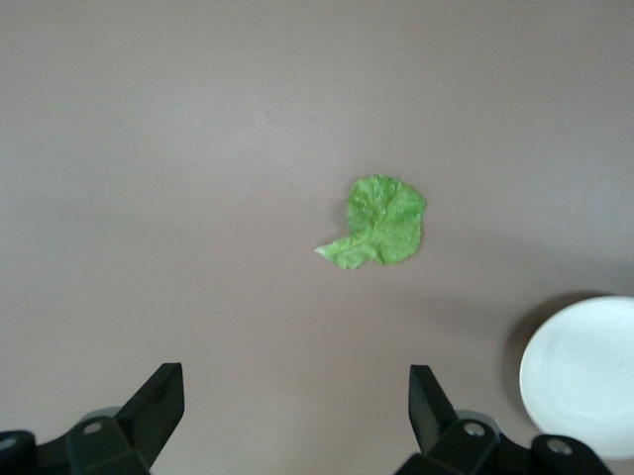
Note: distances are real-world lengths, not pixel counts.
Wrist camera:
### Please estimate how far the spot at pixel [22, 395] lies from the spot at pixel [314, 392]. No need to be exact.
~0.56 meters

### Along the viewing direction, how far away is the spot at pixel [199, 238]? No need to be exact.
~0.61 meters

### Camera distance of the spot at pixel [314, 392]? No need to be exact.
~0.61 meters

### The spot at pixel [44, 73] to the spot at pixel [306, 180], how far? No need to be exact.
~0.46 meters

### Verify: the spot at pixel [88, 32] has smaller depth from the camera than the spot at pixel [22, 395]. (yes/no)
Yes

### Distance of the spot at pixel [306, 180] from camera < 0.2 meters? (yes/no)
No

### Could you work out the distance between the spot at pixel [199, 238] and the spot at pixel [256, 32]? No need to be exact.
~0.32 meters

